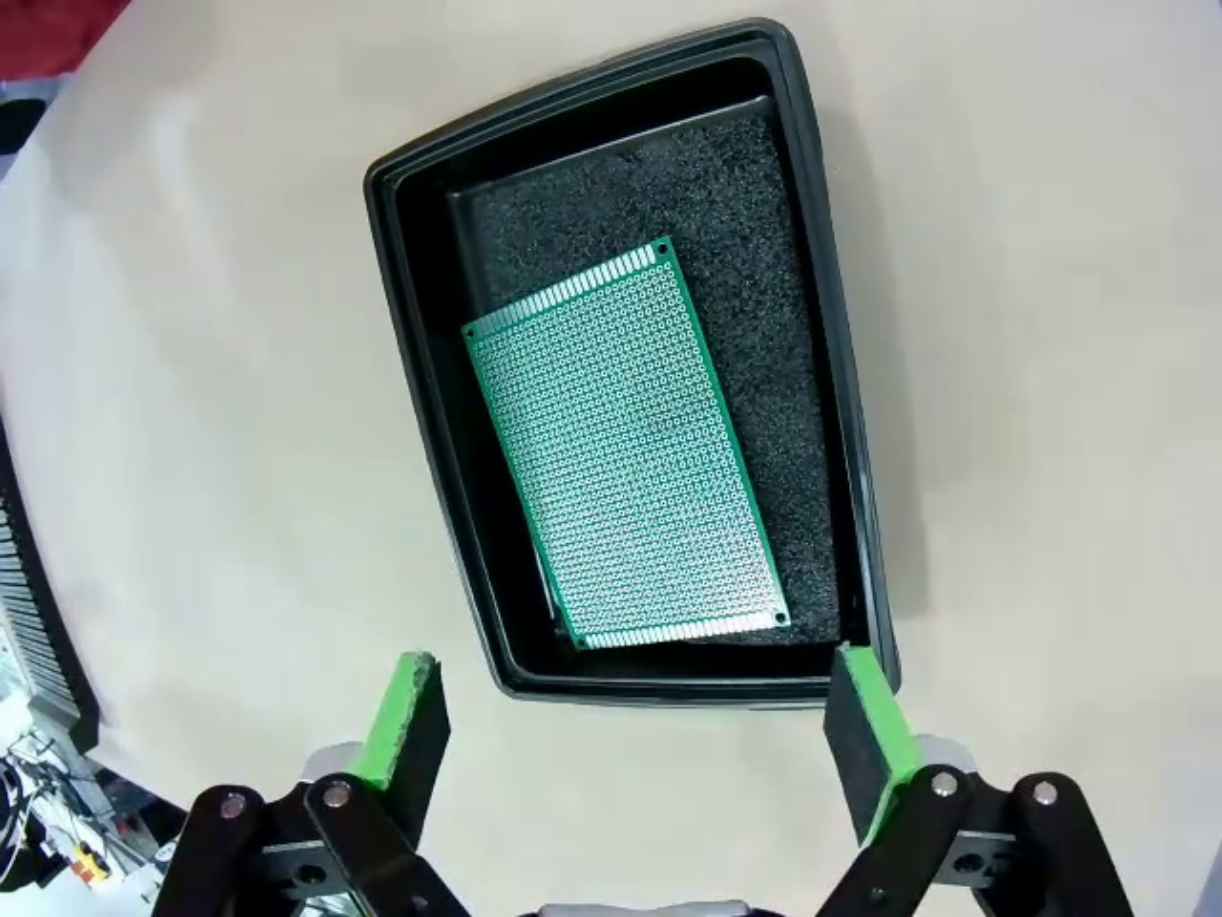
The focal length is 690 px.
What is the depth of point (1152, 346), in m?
0.150
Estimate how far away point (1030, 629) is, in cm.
18.8
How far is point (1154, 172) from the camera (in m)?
0.138
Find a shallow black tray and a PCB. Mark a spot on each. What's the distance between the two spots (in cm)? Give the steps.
Shallow black tray: at (424, 402), depth ≈ 21.3 cm
PCB: at (623, 455), depth ≈ 21.2 cm
Offset in the image plane ≈ 6.6 cm
Depth offset = 21.3 − 21.2 = 0.1 cm
Total distance = √(offset in the image plane² + depth offset²) = √(6.6² + 0.1²) = 6.6 cm
